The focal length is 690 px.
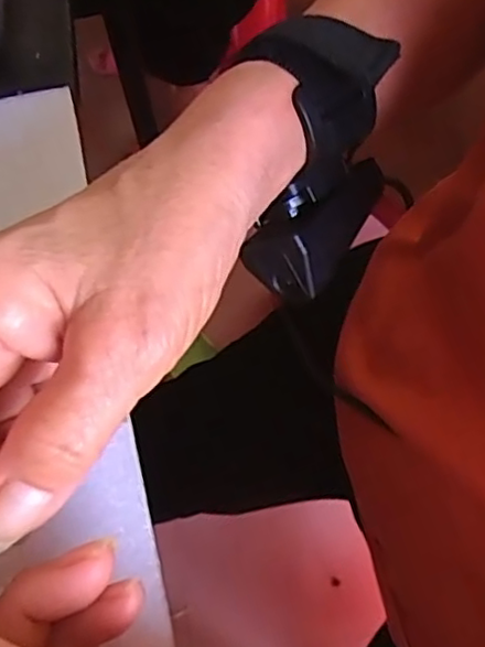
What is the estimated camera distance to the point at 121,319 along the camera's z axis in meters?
0.176

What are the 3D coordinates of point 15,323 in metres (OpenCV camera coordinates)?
(-0.056, -0.001, 0.175)

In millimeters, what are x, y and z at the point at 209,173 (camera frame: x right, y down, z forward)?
(-9, -45, 199)

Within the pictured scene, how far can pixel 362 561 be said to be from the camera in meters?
0.942

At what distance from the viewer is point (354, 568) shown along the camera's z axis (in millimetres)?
940

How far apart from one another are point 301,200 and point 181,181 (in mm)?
70

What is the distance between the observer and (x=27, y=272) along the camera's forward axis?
0.174 m

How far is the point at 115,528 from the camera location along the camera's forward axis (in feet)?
0.739

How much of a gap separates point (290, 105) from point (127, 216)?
0.228 feet

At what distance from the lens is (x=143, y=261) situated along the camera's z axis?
0.594ft

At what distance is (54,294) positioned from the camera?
17.7 centimetres

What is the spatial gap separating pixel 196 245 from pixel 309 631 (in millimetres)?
849

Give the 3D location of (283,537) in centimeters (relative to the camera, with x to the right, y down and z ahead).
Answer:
(5.7, 27.4, 93.3)

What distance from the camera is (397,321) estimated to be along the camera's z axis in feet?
1.065

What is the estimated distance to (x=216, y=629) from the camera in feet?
2.981

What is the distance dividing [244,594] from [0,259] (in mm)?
831
